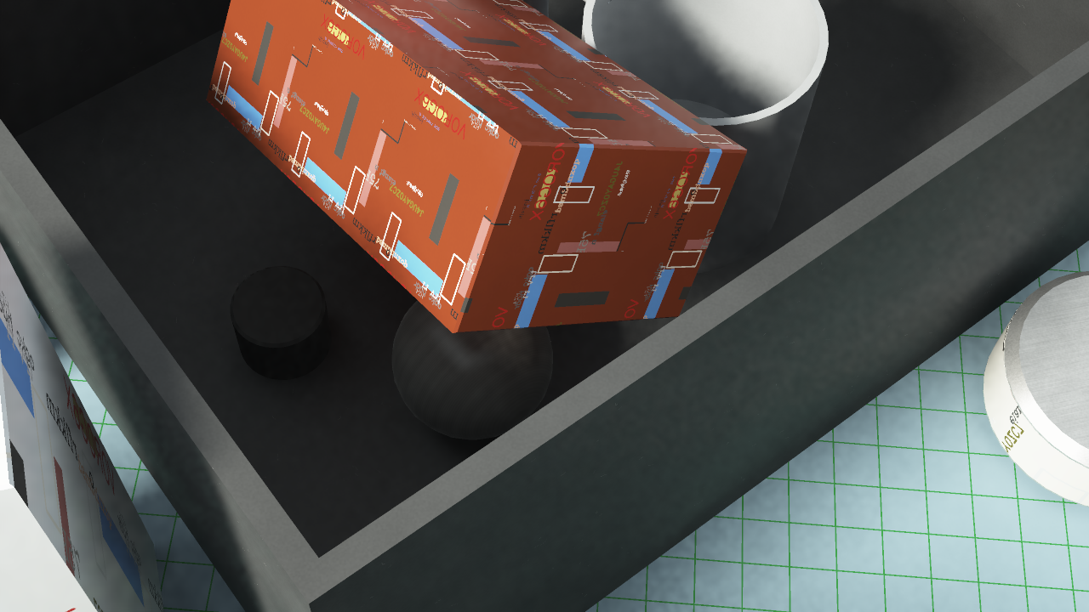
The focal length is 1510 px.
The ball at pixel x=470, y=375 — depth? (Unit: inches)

19.8 inches

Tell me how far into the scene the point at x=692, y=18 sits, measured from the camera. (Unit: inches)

22.8 inches

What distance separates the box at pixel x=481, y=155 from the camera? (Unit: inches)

16.3 inches

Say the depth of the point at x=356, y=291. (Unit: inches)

22.7 inches

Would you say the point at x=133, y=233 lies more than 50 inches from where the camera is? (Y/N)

N

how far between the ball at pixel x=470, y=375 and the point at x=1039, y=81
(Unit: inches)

7.9 inches

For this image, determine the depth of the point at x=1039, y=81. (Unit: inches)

16.8 inches

